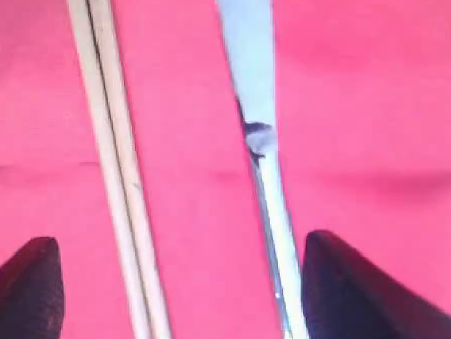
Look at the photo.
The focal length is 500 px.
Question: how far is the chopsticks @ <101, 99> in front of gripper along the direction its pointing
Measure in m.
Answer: Around 0.059m

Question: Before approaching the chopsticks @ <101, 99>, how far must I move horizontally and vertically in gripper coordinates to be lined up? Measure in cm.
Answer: Left 2.6cm; up 2.5cm

